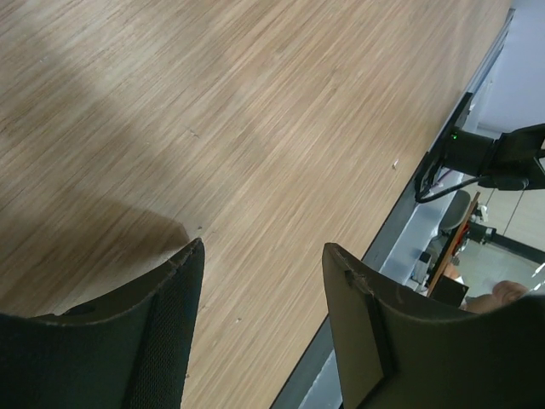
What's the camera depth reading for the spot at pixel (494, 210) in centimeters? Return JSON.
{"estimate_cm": 359.2}

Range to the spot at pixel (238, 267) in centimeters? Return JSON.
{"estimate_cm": 19.4}

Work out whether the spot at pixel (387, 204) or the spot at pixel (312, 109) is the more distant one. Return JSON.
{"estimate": "spot at pixel (387, 204)"}

